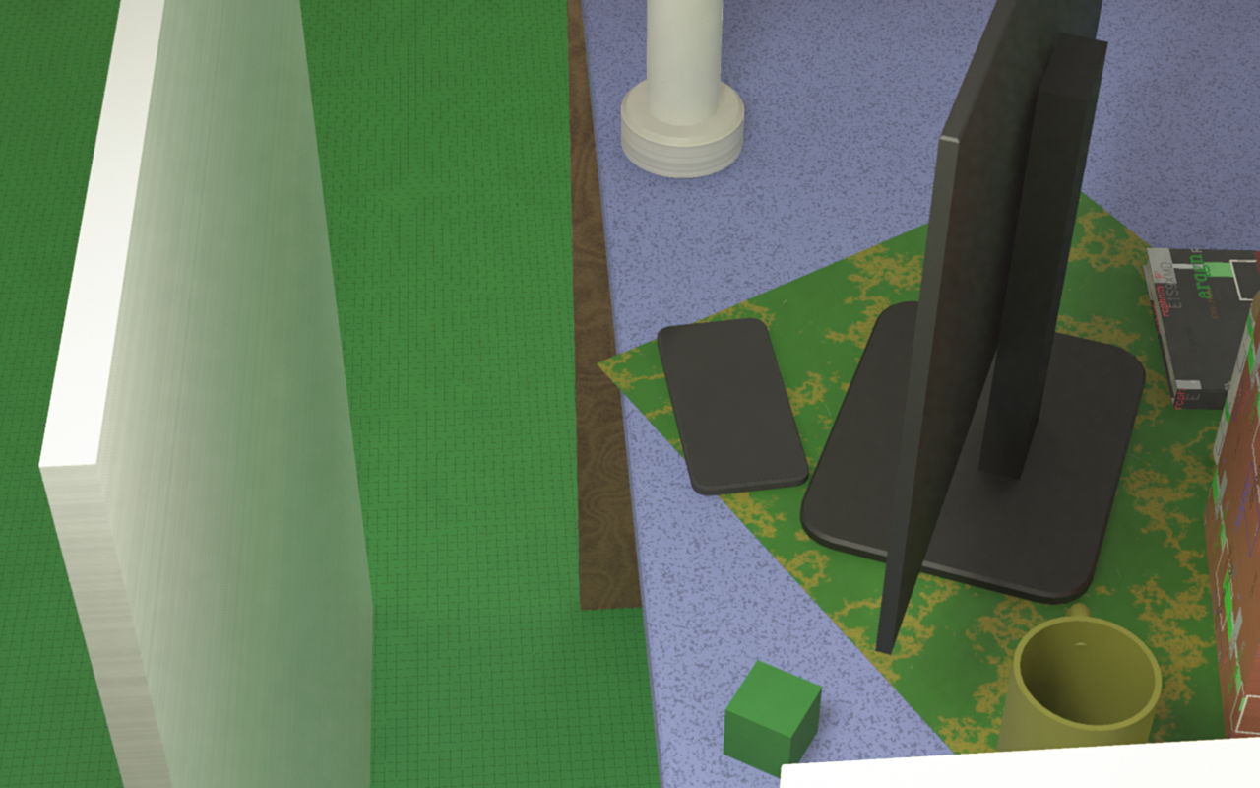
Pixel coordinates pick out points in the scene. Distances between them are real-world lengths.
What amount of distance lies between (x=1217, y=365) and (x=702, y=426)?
0.320m

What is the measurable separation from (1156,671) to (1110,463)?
0.843 ft

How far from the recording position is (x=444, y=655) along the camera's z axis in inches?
84.53

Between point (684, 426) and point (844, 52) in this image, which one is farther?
point (844, 52)

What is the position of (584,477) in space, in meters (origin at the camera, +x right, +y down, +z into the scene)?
(-0.044, 0.079, 2.058)

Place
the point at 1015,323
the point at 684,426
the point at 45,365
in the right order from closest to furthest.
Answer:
the point at 1015,323 → the point at 684,426 → the point at 45,365

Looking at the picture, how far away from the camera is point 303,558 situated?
4.971ft

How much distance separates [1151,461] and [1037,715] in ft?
1.026

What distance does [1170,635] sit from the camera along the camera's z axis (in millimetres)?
1188

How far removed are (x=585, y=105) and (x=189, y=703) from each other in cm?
88.8

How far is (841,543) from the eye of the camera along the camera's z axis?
1226mm

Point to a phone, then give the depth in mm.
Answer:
[731, 407], 1307 mm

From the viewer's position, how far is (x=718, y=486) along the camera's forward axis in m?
1.260

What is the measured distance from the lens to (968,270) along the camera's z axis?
979mm

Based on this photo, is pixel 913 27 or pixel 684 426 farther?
pixel 913 27

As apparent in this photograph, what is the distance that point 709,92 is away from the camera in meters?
1.459

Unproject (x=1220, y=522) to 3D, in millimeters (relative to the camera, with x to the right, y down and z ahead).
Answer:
(328, 71, 1201)

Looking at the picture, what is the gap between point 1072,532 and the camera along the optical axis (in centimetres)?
123.1

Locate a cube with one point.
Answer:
[771,719]
